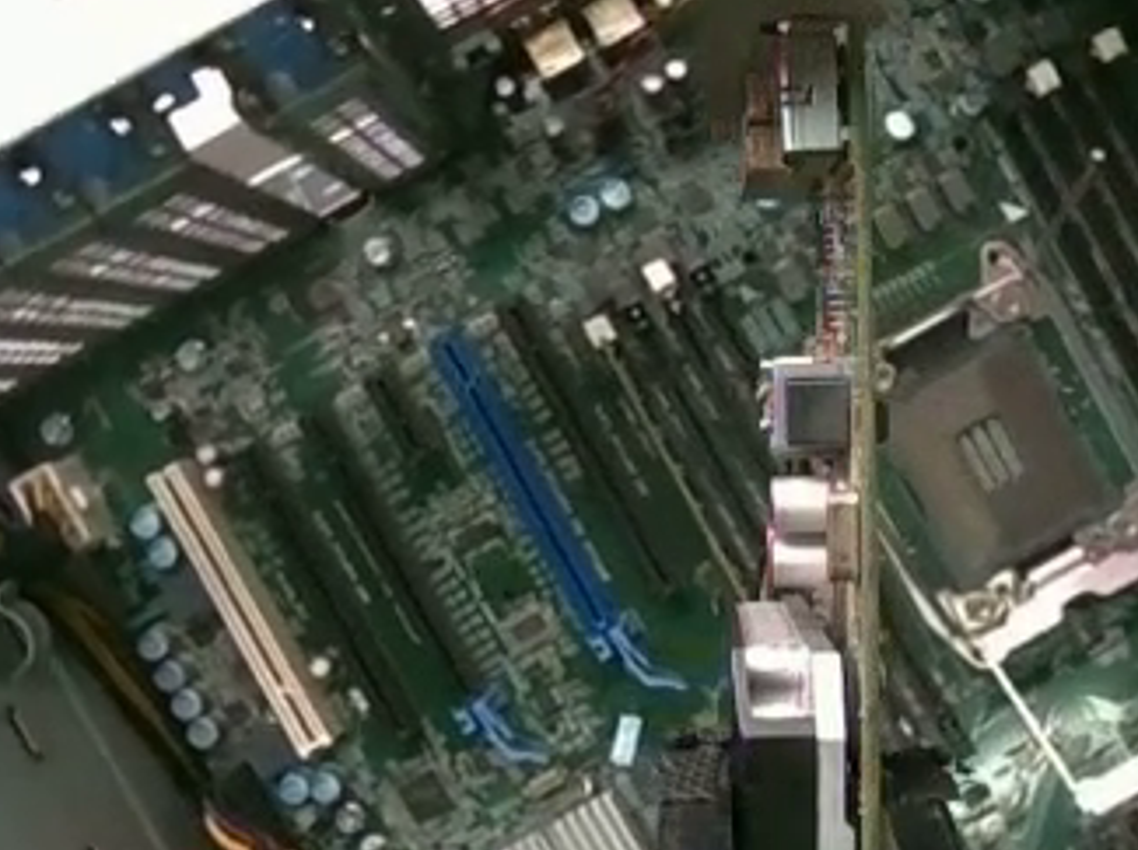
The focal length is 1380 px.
Is the square processor socket narrower than a width of 8 cm? (yes/no)
yes
To get the green motherboard at [463, 425] over to the square processor socket, would it have to go right or left in the image?
right
